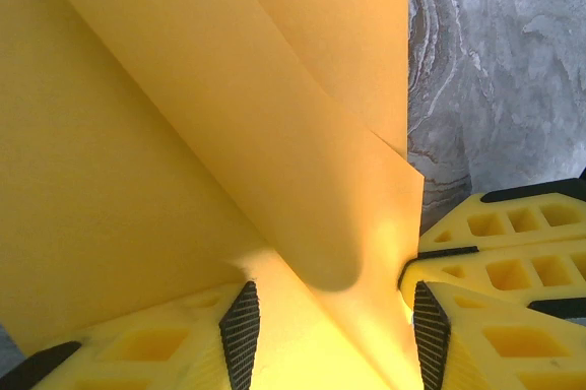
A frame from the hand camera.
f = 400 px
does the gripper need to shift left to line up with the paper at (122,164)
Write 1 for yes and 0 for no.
1

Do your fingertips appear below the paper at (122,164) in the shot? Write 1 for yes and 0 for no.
1

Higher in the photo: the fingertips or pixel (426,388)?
the fingertips

